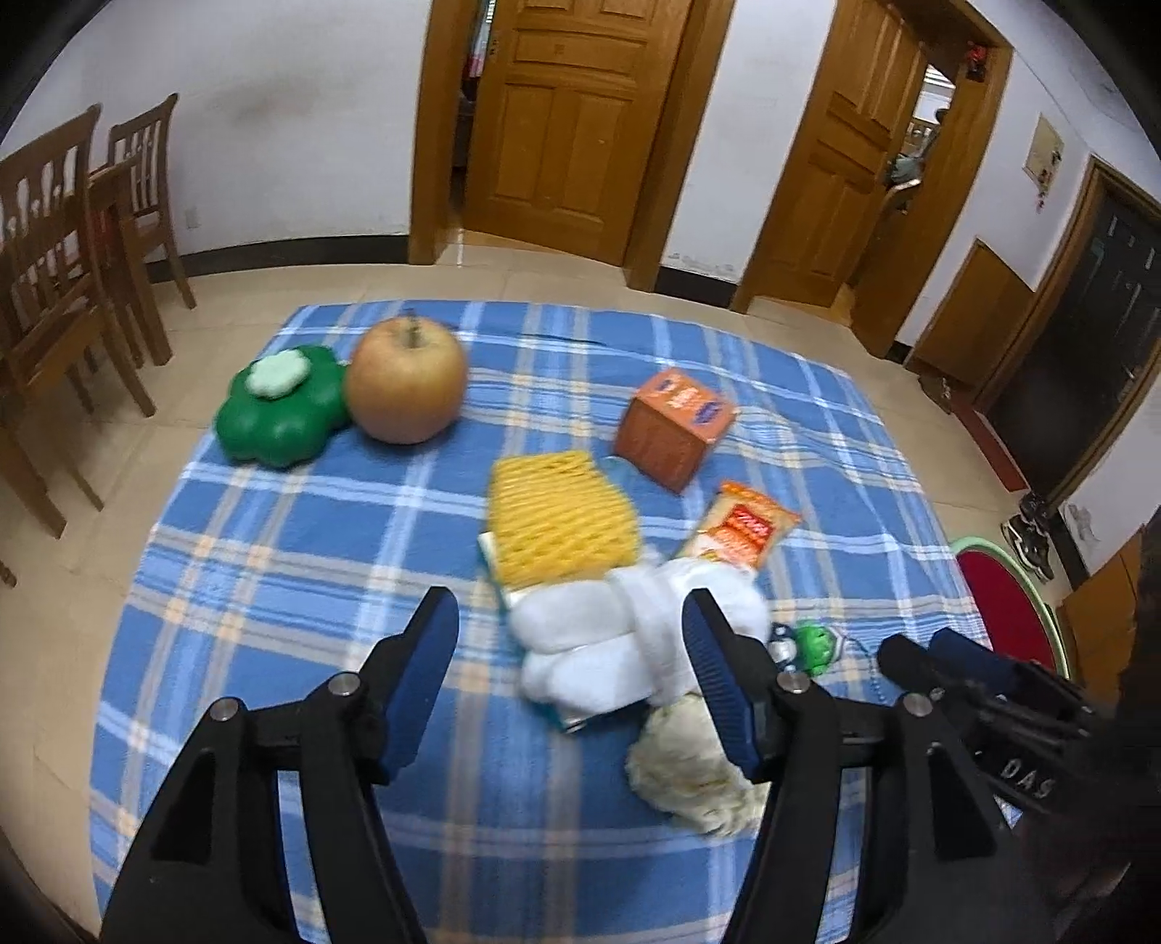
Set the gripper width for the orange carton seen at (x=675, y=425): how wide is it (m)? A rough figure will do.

Somewhere near 0.05 metres.

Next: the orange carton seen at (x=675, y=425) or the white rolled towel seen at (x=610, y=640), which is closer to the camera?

The white rolled towel, it seems.

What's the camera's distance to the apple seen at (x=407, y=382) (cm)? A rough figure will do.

Depth: 20 centimetres.

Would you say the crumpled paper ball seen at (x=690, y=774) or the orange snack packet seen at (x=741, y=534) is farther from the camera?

Probably the orange snack packet.

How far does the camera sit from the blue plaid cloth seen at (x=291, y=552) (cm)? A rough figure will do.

Around 18 centimetres.

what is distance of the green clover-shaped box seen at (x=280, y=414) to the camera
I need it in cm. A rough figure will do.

Roughly 20 centimetres.

